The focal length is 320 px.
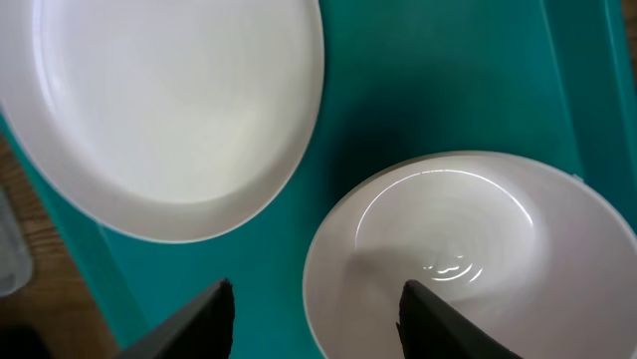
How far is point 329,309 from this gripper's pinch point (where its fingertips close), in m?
0.06

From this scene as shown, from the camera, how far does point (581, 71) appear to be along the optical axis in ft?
0.42

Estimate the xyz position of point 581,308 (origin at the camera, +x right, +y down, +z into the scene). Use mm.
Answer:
(114, 56, 137)

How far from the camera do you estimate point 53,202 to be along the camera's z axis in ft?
0.67

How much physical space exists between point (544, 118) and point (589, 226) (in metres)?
0.05

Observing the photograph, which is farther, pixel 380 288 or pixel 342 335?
pixel 380 288

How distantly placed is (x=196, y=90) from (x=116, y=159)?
70mm

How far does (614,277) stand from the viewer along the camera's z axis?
0.12 meters

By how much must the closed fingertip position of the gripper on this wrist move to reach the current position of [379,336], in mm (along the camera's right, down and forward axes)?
(32, 44, 66)

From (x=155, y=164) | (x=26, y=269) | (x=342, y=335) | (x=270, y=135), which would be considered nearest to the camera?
(x=342, y=335)

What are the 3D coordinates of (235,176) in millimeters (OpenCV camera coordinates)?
(-45, -1, 180)

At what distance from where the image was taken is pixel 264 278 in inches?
7.74

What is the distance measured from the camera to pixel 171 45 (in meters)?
0.17

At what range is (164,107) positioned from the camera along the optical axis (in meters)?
0.18

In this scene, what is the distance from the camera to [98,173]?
0.20 metres

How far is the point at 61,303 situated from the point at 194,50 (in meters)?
0.23

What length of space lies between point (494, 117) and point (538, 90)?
2.0 centimetres

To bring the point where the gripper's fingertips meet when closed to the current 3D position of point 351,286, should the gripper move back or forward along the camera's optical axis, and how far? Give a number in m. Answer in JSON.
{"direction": "forward", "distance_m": 0.068}

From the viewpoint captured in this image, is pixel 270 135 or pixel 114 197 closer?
pixel 270 135

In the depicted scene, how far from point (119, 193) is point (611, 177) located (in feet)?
0.83

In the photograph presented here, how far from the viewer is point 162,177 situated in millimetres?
191

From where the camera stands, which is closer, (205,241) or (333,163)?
(333,163)

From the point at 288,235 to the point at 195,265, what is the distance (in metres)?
0.07

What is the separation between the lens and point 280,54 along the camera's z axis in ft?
0.51

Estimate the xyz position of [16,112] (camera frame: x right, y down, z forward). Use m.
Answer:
(-0.170, -0.037, 0.182)

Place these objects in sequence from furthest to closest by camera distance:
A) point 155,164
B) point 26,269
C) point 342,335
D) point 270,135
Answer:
point 26,269 → point 155,164 → point 270,135 → point 342,335

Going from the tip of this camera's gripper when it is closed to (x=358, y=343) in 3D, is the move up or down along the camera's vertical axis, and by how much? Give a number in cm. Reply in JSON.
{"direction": "down", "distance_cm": 4.2}
